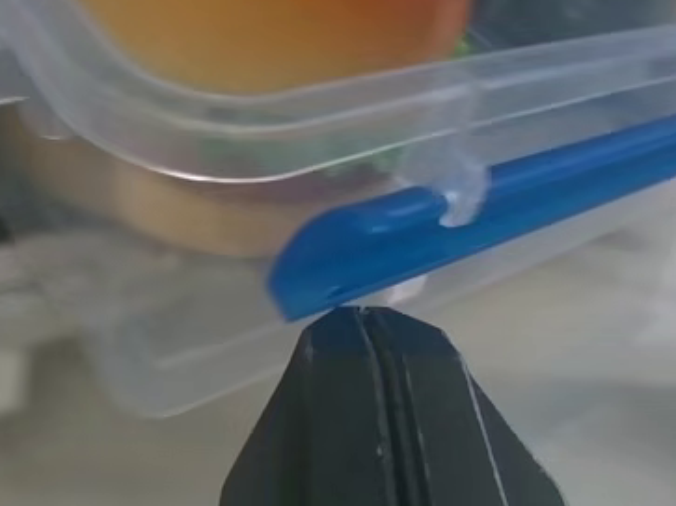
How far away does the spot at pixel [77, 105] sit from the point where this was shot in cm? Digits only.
8.5
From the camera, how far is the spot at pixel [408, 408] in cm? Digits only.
6.9
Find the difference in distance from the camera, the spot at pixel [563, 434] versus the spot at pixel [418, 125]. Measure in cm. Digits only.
8.4
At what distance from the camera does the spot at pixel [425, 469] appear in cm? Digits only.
6.4
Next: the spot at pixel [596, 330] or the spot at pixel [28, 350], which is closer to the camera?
spot at pixel [28, 350]
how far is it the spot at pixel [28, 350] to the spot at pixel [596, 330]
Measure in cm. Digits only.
15.9
